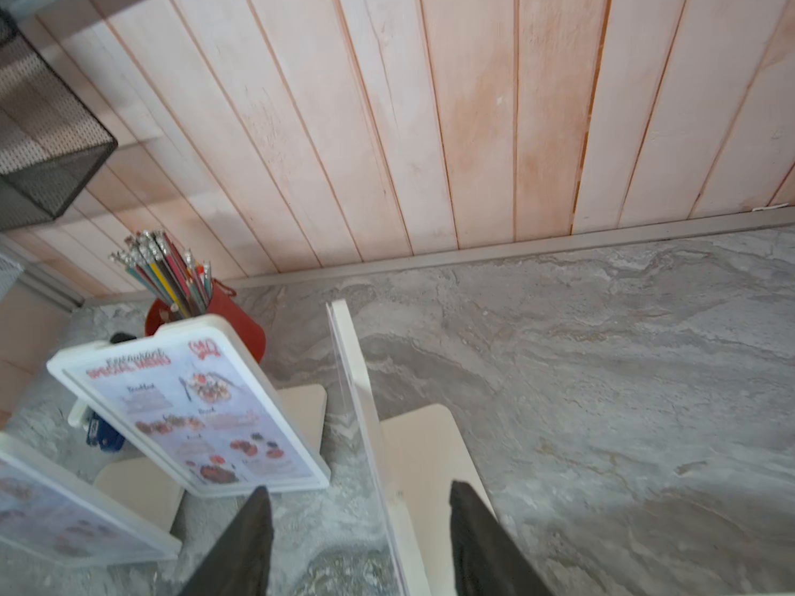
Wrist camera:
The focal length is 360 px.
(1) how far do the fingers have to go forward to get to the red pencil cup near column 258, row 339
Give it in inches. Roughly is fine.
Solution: 14
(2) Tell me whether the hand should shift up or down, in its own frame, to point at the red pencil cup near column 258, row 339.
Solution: down
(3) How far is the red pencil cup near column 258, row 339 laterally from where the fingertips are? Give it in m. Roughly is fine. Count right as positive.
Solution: -0.15
